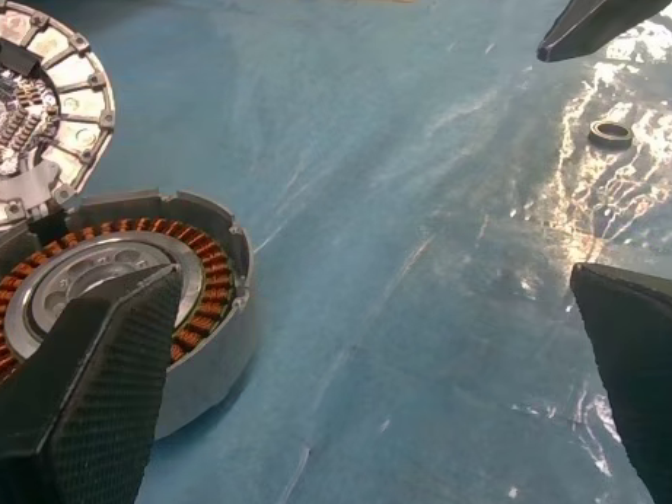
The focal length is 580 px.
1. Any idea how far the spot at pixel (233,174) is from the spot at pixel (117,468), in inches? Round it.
Estimated: 8 inches.
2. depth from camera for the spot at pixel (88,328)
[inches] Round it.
3 inches.
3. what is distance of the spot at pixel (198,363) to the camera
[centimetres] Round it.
15 centimetres or so.
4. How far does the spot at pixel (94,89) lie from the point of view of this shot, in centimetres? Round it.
Roughly 21 centimetres.
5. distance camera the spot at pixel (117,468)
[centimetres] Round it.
Roughly 7 centimetres from the viewpoint.
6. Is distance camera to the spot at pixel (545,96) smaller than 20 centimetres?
No
